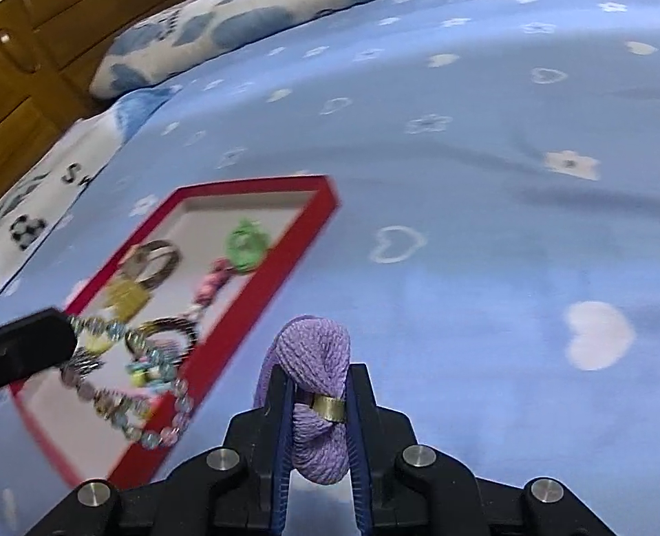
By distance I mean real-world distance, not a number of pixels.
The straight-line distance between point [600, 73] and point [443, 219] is 24.7cm.
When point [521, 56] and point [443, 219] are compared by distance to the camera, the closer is point [443, 219].
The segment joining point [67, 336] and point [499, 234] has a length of 23.3cm.
